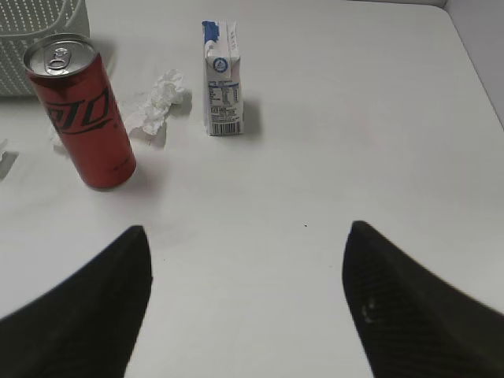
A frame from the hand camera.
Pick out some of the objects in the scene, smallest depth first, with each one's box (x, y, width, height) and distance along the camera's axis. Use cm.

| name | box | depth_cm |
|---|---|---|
| red soda can | [24, 34, 112, 154] | 27.8 |
| white milk carton | [202, 21, 42, 114] | 39.2 |
| crumpled white tissue | [49, 69, 137, 85] | 41.3 |
| gray plastic basket | [0, 0, 89, 96] | 53.3 |

